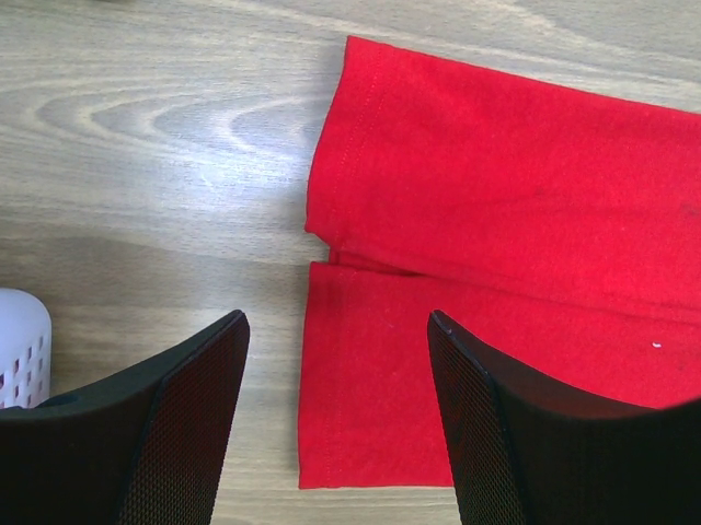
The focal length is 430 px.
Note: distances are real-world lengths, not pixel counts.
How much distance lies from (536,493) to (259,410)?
185 millimetres

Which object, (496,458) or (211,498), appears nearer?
(496,458)

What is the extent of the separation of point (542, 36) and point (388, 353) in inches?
7.01

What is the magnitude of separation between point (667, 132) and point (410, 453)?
21.9 centimetres

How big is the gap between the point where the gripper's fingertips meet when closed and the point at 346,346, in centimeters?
7.6

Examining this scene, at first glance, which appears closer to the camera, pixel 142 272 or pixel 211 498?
pixel 211 498

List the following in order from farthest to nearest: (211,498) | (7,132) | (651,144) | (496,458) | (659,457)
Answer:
(651,144) > (7,132) > (211,498) > (496,458) > (659,457)

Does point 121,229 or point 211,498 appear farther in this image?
point 121,229

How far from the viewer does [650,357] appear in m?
0.241

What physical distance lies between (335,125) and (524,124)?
0.312 feet

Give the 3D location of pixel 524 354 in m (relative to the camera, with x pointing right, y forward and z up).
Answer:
(0.093, 0.234, -0.047)

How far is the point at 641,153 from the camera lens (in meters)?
0.222

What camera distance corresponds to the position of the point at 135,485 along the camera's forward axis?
0.073 meters

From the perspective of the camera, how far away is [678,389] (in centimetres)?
24.8

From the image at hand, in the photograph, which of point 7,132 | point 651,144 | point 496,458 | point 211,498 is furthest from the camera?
point 651,144

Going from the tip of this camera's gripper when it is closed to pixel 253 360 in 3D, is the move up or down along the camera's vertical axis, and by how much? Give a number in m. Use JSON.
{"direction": "down", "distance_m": 0.032}

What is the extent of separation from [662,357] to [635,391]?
0.024 metres

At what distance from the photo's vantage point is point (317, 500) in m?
0.239

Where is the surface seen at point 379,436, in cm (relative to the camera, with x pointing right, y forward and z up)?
(1.4, 23.2, -9.2)

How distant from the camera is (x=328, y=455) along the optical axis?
0.748 ft

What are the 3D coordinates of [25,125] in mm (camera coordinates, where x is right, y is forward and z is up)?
(-150, 194, 66)

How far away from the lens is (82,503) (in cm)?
6.3

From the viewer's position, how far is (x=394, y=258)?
0.717ft

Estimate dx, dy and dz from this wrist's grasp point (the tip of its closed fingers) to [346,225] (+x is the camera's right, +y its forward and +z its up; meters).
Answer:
(0.002, 0.063, 0.037)

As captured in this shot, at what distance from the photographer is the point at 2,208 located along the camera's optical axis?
19.9 cm

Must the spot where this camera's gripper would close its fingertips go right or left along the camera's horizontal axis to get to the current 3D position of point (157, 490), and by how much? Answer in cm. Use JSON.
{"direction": "left", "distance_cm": 3.2}

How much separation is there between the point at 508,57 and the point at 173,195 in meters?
0.178
